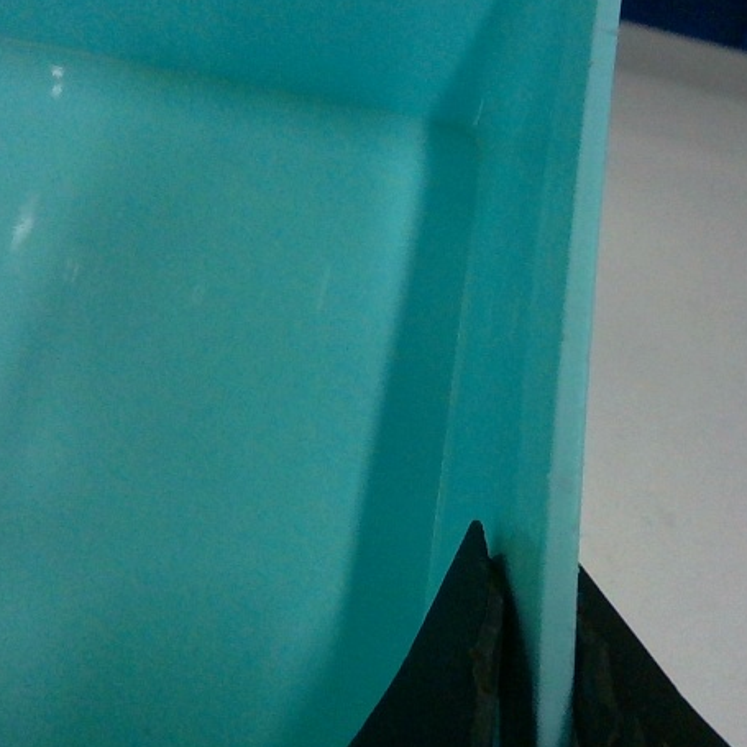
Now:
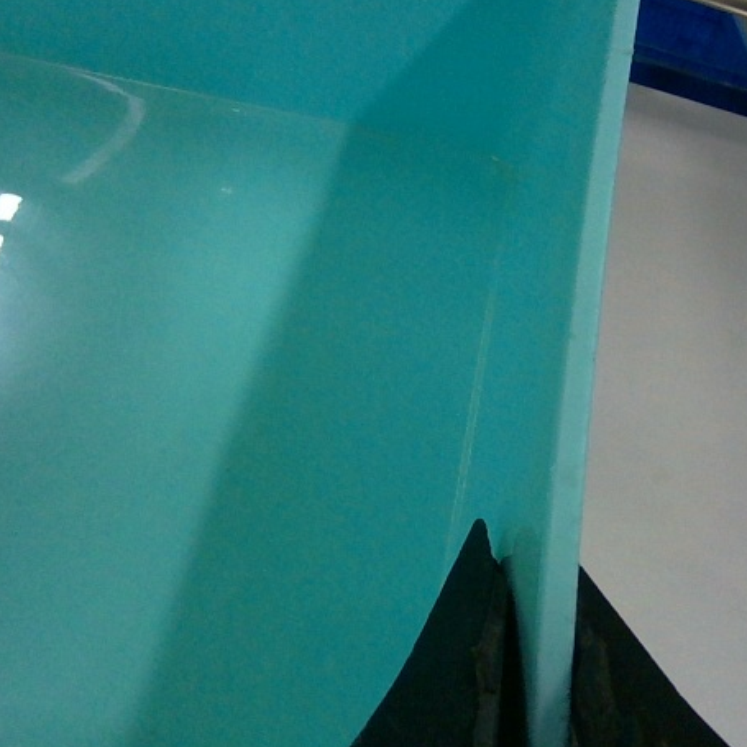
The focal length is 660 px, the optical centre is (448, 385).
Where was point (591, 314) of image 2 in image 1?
moved
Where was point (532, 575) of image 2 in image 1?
on the gripper
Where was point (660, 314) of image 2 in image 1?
[700, 186]
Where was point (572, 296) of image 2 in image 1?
moved
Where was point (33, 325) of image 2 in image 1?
out of view
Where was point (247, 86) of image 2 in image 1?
out of view
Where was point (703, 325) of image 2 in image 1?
out of view
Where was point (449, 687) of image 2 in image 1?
on the gripper
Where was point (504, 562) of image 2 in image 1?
on the gripper
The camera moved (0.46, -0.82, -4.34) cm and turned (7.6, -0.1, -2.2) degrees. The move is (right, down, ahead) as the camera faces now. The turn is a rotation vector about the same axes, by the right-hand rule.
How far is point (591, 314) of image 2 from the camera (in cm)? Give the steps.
In image 1: it moved, so can't triangulate
Estimated depth ~ 8.1 cm
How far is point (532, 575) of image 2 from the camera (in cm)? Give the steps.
In image 1: it moves with the camera, so can't triangulate
Estimated depth ~ 7.7 cm
